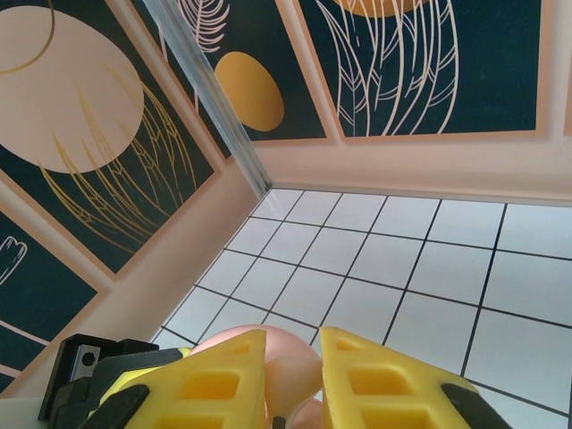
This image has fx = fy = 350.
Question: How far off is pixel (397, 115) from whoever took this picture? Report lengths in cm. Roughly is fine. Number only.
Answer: 59

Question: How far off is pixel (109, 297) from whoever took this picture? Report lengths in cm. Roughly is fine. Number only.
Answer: 66

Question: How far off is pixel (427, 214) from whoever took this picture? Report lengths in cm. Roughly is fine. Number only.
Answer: 61

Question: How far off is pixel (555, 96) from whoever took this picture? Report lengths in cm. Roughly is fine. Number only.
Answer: 45

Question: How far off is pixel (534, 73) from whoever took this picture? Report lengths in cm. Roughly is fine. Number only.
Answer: 45

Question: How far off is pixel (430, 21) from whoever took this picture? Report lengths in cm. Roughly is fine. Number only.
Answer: 47

